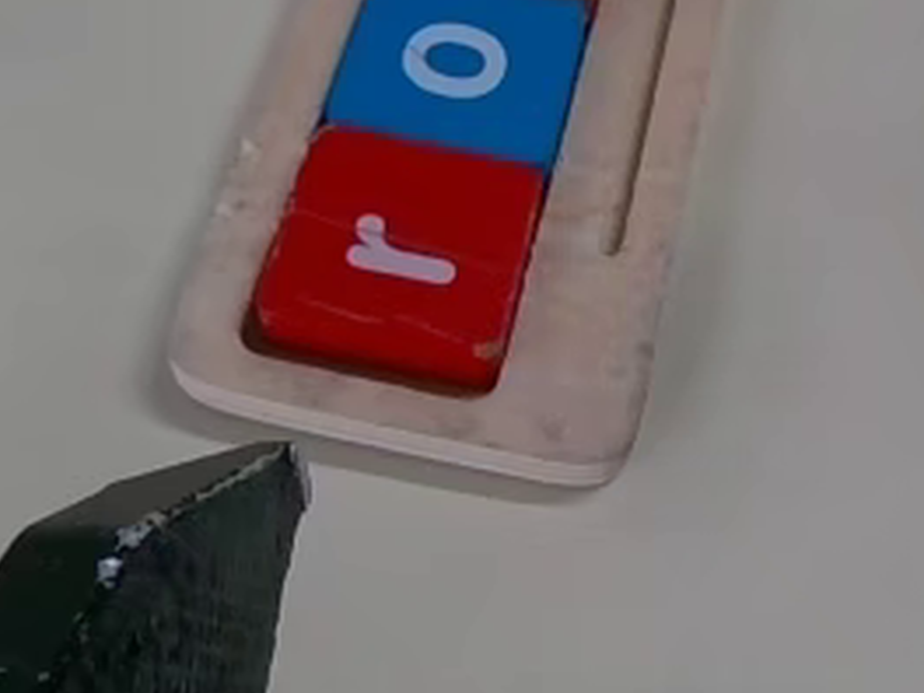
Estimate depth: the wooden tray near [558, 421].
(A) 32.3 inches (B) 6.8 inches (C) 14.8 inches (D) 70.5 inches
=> B
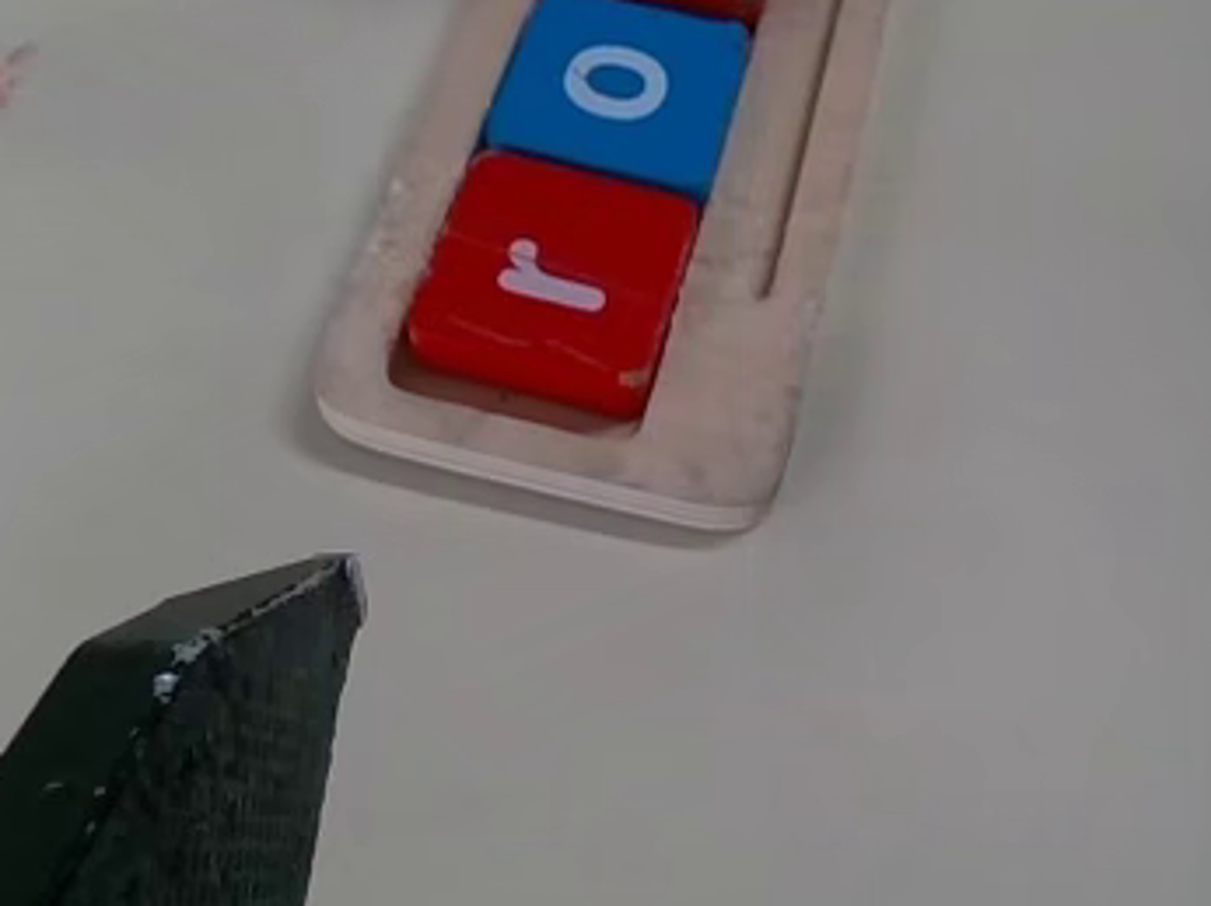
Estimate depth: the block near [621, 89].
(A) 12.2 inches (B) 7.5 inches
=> B
